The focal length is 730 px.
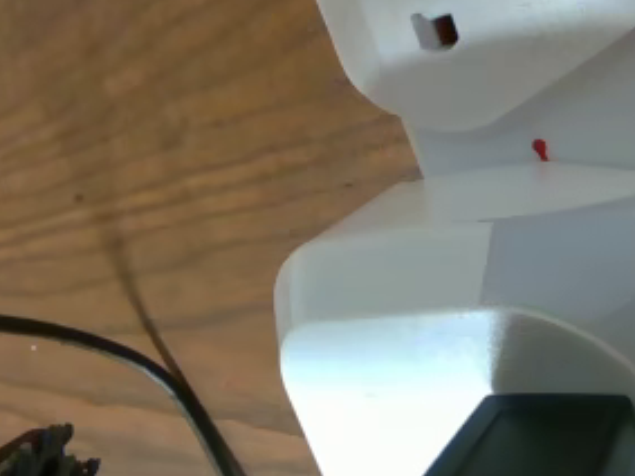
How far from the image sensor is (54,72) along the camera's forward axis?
19.9cm

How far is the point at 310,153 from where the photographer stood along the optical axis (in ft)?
0.52

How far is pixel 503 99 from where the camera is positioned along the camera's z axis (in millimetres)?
95

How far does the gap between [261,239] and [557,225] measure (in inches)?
4.40

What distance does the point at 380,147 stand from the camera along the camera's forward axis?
5.77 inches

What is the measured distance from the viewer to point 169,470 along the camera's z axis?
25.6 cm

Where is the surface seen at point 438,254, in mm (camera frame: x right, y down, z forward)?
(14, 2, 81)

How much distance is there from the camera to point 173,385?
0.23 metres

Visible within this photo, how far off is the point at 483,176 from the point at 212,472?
17.2cm

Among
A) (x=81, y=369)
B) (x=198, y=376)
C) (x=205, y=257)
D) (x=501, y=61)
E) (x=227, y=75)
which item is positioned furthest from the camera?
(x=81, y=369)

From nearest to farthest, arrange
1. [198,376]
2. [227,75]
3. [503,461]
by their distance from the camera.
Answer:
[503,461], [227,75], [198,376]

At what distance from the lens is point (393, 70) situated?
0.338ft

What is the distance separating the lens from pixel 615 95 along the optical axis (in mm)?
86

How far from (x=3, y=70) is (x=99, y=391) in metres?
0.11

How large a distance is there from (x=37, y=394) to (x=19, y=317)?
0.124 ft

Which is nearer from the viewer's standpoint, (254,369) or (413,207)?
(413,207)

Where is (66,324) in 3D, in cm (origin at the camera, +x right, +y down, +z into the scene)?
(-8.1, 2.8, 25.4)

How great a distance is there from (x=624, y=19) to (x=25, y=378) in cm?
26.6

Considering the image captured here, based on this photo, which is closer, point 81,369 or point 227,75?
point 227,75

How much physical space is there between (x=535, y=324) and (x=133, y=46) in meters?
0.14

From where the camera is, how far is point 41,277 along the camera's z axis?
25.0 centimetres

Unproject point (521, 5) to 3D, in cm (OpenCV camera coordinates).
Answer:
(2.5, -2.9, 8.7)

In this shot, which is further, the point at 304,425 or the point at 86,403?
the point at 86,403
